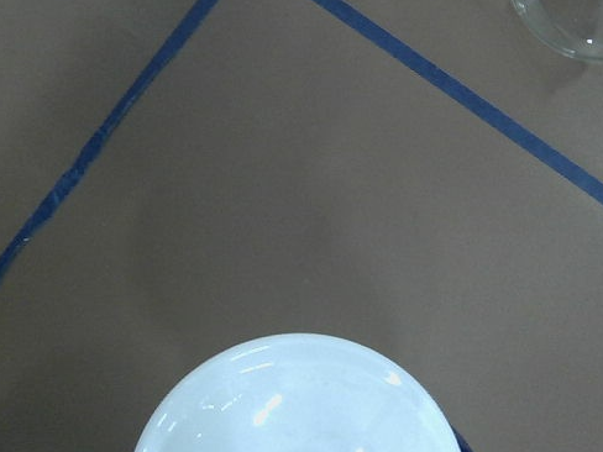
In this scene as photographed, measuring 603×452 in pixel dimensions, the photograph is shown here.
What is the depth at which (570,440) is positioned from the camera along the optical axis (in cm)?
31.3

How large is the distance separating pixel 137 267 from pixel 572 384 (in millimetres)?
245

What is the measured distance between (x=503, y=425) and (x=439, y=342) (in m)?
0.056

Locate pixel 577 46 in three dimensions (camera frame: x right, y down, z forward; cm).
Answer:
(15.4, -10.0, 33.2)

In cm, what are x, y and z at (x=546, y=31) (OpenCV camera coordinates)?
(13.7, -10.8, 33.1)

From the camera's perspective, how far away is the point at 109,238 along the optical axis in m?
0.309

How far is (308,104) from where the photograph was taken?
0.322 m

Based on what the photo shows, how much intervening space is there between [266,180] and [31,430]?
0.608ft

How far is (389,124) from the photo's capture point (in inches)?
12.71

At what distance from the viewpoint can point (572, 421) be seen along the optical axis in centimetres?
31.4

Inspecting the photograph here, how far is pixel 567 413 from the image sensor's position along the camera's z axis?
1.031ft

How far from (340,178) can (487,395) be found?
0.142 meters

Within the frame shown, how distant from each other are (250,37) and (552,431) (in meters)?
0.272

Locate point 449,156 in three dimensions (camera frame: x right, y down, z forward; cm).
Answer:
(8.1, -3.8, 32.3)

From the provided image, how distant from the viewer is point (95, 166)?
0.313m

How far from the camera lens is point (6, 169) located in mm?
310

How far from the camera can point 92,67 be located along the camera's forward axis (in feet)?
1.041

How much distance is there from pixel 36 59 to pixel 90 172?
0.232ft
